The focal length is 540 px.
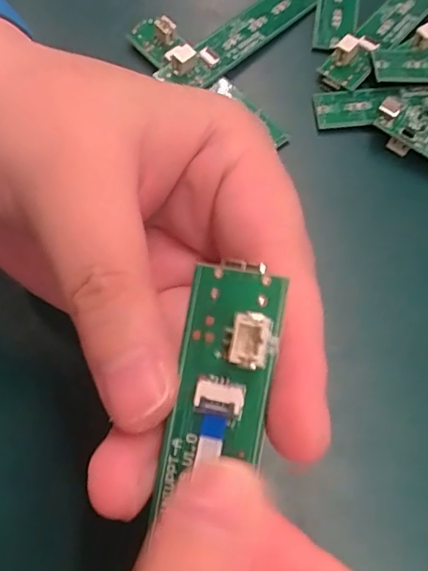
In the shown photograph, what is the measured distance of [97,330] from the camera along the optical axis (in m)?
0.096

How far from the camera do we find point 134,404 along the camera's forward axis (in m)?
0.090

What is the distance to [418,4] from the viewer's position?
0.238m

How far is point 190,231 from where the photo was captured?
12.6cm

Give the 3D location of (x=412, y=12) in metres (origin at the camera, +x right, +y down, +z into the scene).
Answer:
(0.080, -0.110, 0.234)

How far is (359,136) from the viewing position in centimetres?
21.5

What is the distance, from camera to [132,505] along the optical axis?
0.091 metres

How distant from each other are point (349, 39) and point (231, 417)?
0.584ft

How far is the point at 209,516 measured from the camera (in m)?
0.081

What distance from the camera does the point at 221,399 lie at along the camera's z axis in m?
0.094

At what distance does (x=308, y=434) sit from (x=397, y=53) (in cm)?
18.5

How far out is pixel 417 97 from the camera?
0.715 feet

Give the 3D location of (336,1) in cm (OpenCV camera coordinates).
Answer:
(5.0, -11.8, 23.9)

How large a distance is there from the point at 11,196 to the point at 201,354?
5.4 centimetres

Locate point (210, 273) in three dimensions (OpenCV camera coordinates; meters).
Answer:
(-0.001, -0.002, 0.098)

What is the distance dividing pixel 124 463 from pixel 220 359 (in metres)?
0.025

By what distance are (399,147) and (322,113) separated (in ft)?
0.105

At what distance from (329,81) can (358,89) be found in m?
0.012
